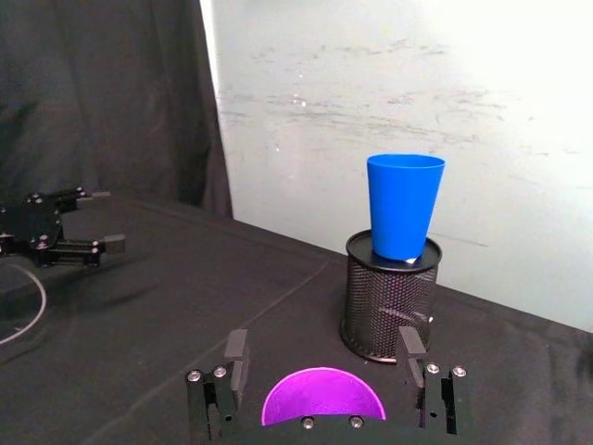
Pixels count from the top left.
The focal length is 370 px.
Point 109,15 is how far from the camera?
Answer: 77.0 cm.
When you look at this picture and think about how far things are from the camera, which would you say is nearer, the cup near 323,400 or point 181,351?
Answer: The cup near 323,400.
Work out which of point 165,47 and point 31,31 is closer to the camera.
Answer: Point 31,31.
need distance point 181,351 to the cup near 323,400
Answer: 17.5 cm.
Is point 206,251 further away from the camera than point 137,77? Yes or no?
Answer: No.
